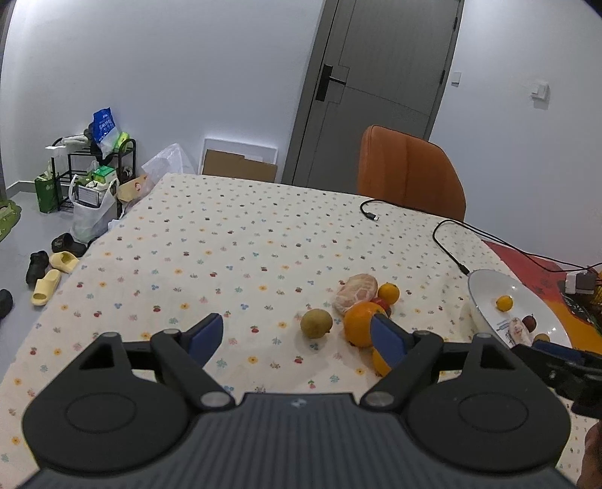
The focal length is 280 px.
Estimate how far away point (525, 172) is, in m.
0.867
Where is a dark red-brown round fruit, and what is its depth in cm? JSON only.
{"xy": [529, 321], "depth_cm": 28.8}
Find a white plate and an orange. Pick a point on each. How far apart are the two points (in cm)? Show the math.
White plate: at (485, 284), depth ≈ 33.7 cm
Orange: at (356, 321), depth ≈ 22.9 cm
Difference across the image ≈ 22.1 cm
Depth difference = 33.7 - 22.9 = 10.8 cm
Distance = √(difference across the image² + depth difference²) = √(22.1² + 10.8²) = 24.6 cm
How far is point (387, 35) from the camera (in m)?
1.256
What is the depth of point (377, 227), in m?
0.463
